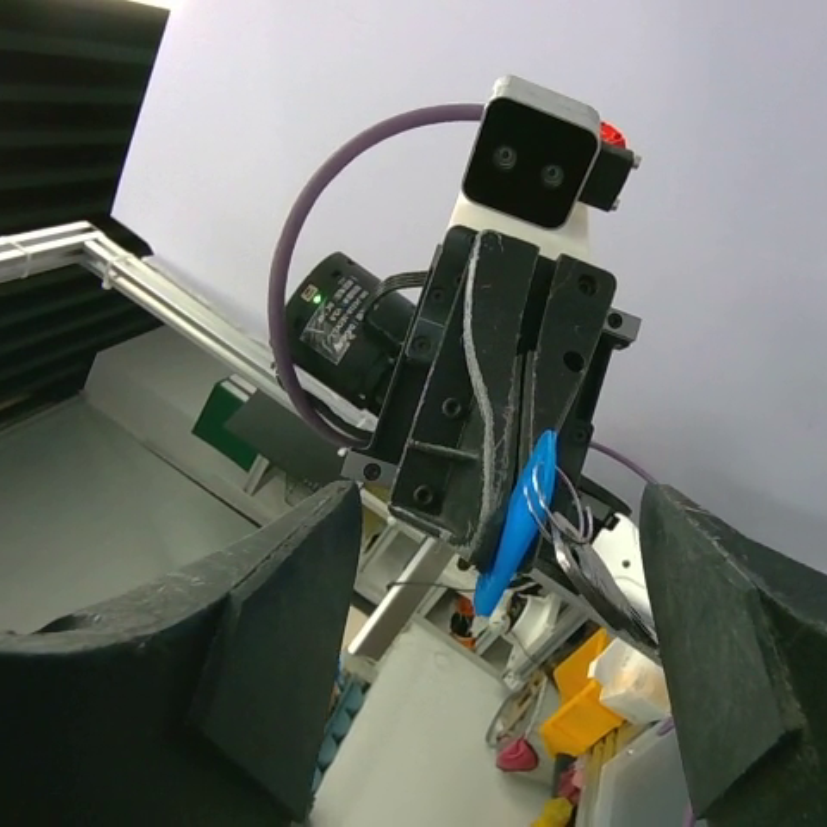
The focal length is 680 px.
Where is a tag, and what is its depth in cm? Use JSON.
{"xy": [521, 516], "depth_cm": 13.6}
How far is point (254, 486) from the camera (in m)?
3.457
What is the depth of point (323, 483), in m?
0.945
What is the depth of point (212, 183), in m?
0.722
